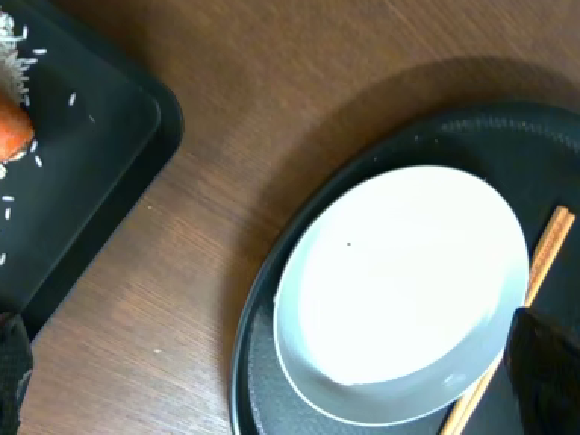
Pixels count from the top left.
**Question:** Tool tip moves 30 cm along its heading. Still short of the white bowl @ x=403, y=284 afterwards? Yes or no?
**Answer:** no

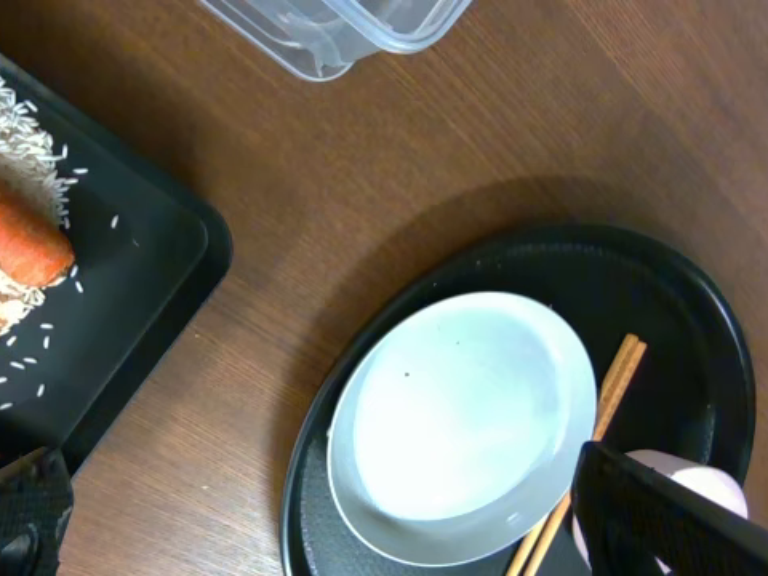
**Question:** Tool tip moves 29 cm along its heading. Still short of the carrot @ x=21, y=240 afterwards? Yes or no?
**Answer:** no

